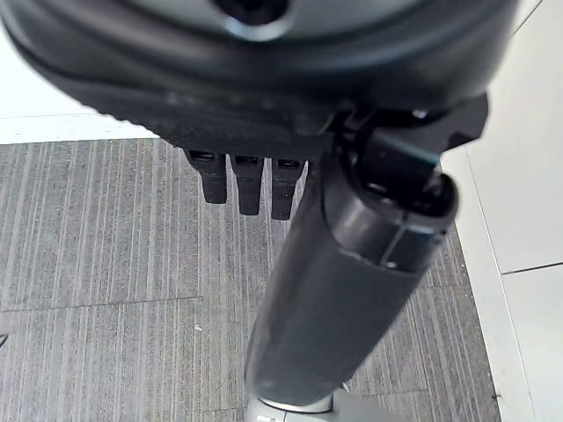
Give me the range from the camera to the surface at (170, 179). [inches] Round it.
~28 inches
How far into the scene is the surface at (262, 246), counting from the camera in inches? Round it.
~26 inches
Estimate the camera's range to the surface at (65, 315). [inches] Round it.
~24 inches
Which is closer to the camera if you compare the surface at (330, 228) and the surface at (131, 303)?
the surface at (330, 228)
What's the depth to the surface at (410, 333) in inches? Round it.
~25 inches
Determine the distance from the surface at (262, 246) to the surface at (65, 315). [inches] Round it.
~19 inches
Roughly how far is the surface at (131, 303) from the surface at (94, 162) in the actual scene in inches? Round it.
~16 inches
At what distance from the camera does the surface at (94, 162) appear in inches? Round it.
~28 inches
